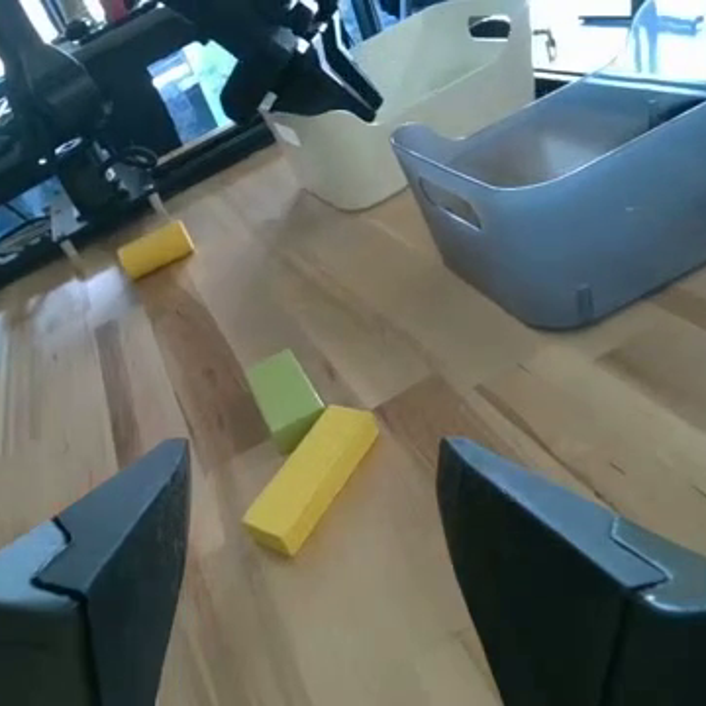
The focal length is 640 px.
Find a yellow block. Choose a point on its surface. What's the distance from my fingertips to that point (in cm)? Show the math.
Where the fingertips would meet: pixel (321, 462), depth ~ 10.9 cm
Yellow block: pixel (291, 506), depth ~ 26.7 cm
Ahead = object depth - fingertip depth = 26.7 - 10.9 = 15.8 cm
Right of the fingertips ~ 0.3 cm
Down from the fingertips ~ 4.6 cm
Distance = sqrt(ahead**2 + right**2 + down**2) = sqrt(15.8**2 + 0.3**2 + 4.6**2) = 16.5 cm
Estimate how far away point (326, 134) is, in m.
0.46
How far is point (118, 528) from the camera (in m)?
0.07
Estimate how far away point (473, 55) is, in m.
0.58
